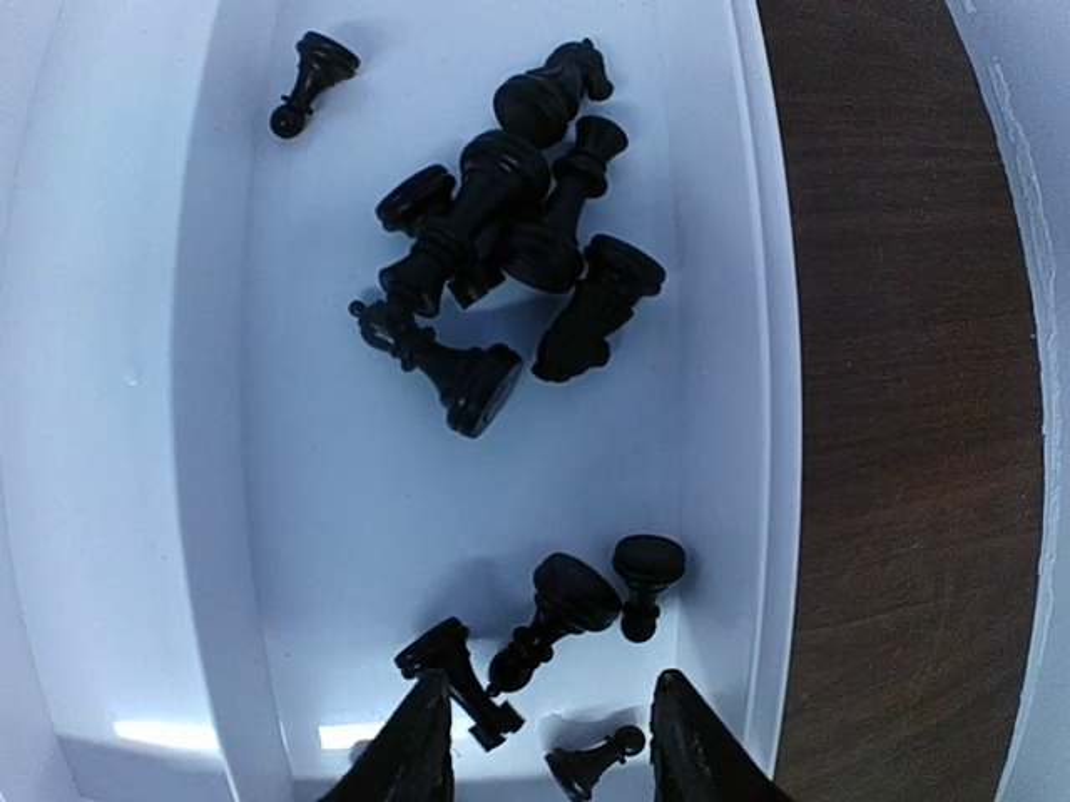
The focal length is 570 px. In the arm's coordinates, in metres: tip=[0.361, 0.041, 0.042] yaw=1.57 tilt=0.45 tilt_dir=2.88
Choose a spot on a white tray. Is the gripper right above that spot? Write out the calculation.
White tray: pixel (246, 508)
Going straight down, the gripper lands at: (539, 652)
Error right in the image ≈ -0.064 m
Error up in the image ≈ 0.032 m
Image right, in the arm's axes = (cos(yaw), sin(yaw)) = (cos(1.57), sin(1.57)) = (0.001, 1.000)
Image up, in the arm's axes = (-sin(yaw), cos(yaw)) = (-1.000, 0.001)
Move = error right * image right + error up * image up = -0.064 * (0.001, 1.000) + 0.032 * (-1.000, 0.001) = (-0.032, -0.064) m
New position = tip + move = (0.361, 0.041) + (-0.032, -0.064) = (0.329, -0.023) m
Distance to move = sqrt((-0.032)^2 + (-0.064)^2) = 0.072 m
Lined up (within 0.02 m)? 0.072 >= 0.02, so no
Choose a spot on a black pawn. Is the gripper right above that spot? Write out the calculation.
Black pawn: pixel (328, 62)
Going straight down, the gripper lands at: (539, 652)
Error right in the image ≈ -0.044 m
Error up in the image ≈ 0.127 m
Image right, in the arm's axes = (cos(yaw), sin(yaw)) = (cos(1.57), sin(1.57)) = (0.001, 1.000)
Image up, in the arm's axes = (-sin(yaw), cos(yaw)) = (-1.000, 0.001)
Move = error right * image right + error up * image up = -0.044 * (0.001, 1.000) + 0.127 * (-1.000, 0.001) = (-0.127, -0.044) m
New position = tip + move = (0.361, 0.041) + (-0.127, -0.044) = (0.234, -0.003) m
Distance to move = sqrt((-0.127)^2 + (-0.044)^2) = 0.134 m
Lined up (within 0.02 m)? 0.134 >= 0.02, so no
